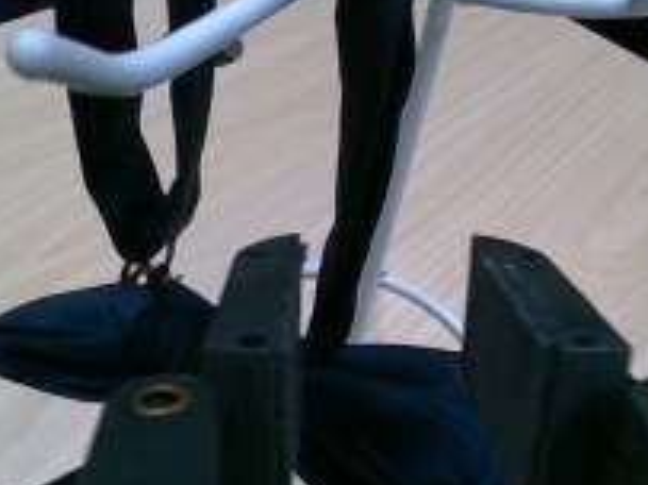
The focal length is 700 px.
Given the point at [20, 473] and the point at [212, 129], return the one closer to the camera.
point at [20, 473]
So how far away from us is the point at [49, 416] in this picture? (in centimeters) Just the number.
25.9
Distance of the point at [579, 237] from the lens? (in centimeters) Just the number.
36.5
